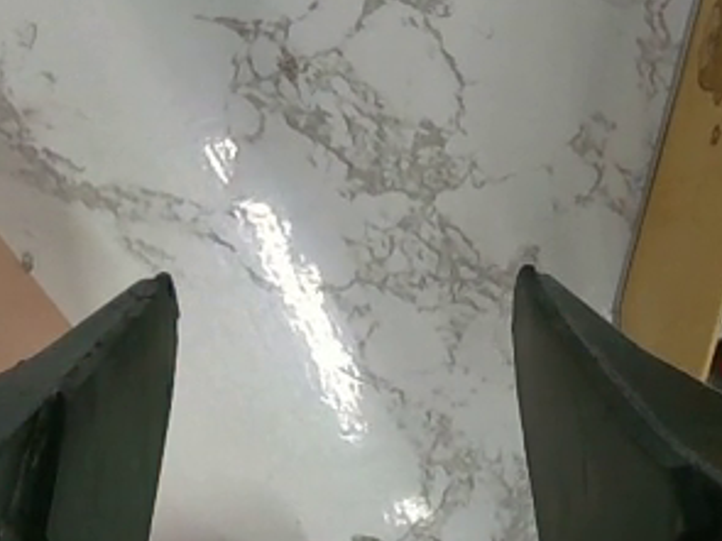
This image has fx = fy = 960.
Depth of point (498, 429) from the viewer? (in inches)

Point (498, 429) sits about 10.5in away.

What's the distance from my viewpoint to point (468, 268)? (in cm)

About 25.2cm.

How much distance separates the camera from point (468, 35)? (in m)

0.232m.

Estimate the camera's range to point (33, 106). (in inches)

The camera is 9.4in from point (33, 106).

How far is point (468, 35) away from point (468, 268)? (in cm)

~6.0cm

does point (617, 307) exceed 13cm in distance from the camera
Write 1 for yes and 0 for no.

1

